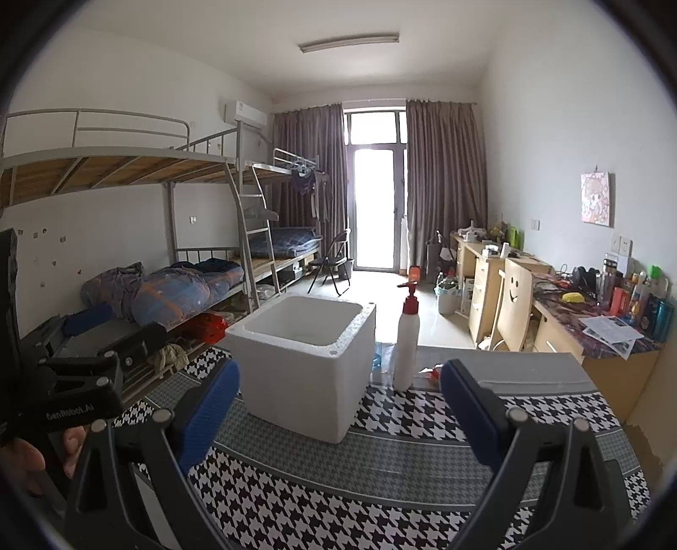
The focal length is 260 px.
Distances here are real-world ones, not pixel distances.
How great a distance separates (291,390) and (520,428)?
0.27 metres

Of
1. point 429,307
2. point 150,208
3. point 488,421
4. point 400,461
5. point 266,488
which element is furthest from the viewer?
point 429,307

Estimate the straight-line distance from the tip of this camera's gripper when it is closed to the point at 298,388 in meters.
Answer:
0.18

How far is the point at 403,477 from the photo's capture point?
24.9cm

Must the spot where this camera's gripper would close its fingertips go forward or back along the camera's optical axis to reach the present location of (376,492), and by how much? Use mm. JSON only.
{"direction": "forward", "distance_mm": 101}

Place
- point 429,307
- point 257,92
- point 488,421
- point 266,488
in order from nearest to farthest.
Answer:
point 488,421 → point 266,488 → point 429,307 → point 257,92

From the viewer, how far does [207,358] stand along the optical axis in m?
0.50

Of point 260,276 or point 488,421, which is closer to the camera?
point 488,421

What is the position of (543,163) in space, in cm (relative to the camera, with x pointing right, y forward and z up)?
(154.2, 132.9, 94.7)

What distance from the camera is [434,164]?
10.041 ft

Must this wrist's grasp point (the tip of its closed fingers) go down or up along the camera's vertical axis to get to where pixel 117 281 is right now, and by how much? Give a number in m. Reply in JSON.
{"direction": "up", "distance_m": 0.085}

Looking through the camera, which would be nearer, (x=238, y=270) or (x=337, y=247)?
(x=238, y=270)

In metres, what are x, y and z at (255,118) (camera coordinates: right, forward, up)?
(-1.175, 2.936, 2.389)

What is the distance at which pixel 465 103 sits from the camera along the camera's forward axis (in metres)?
2.63

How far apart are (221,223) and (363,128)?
95.76 inches

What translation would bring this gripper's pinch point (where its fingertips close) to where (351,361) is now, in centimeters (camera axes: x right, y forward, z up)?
(1.3, 17.5, -5.2)

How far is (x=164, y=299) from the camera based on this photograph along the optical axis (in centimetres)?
113.3

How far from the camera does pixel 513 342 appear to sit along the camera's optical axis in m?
0.97

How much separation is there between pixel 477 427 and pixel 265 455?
0.31 meters

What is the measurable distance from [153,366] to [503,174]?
3.66 m

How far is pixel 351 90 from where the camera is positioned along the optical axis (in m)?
3.00

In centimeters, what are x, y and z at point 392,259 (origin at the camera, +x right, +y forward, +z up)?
(77.9, 378.6, 43.3)

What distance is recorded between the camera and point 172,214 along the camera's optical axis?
6.892 feet

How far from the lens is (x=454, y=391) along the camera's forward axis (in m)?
0.09

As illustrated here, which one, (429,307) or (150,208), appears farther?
(429,307)

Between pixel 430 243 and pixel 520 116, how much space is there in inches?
75.36

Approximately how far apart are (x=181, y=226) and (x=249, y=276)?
1197 millimetres
